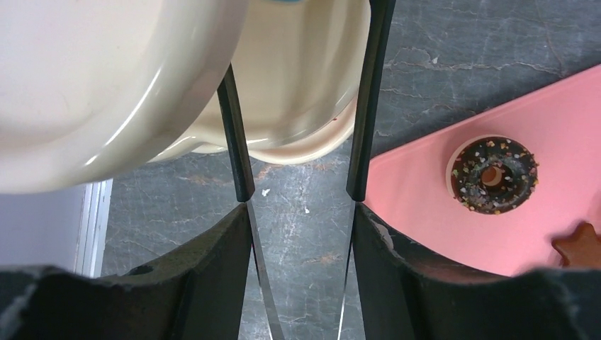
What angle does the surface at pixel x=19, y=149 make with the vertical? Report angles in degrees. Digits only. 45
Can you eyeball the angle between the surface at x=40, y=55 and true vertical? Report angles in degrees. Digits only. 86
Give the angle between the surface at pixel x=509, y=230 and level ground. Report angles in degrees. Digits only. 0
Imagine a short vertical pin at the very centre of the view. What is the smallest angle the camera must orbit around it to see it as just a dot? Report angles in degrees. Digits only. 16
